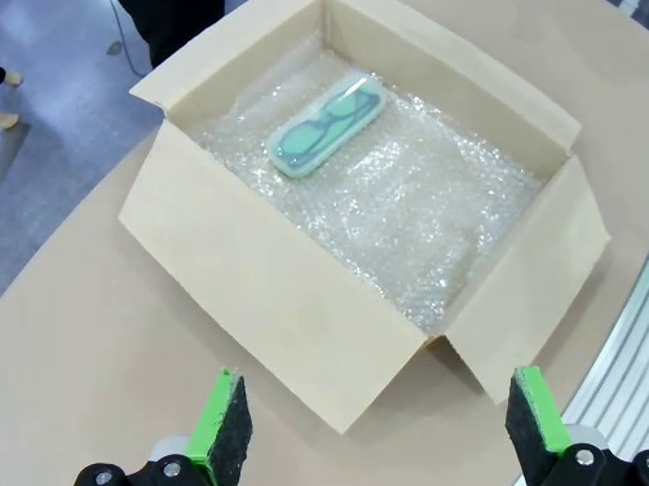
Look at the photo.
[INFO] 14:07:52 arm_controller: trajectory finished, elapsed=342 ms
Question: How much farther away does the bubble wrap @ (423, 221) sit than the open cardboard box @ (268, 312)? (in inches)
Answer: 3.1 inches

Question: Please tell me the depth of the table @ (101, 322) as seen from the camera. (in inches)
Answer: 19.3 inches

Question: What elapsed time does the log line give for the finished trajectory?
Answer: The log line gives an elapsed time of 342 ms.

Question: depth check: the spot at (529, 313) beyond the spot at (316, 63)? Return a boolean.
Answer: False

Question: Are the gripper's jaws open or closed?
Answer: The gripper's jaws are open.

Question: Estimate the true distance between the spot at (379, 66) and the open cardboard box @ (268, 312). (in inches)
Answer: 13.4 inches

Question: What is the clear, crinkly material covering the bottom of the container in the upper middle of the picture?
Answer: Bubble wrap

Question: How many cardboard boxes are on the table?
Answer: There is one cardboard box on the table.

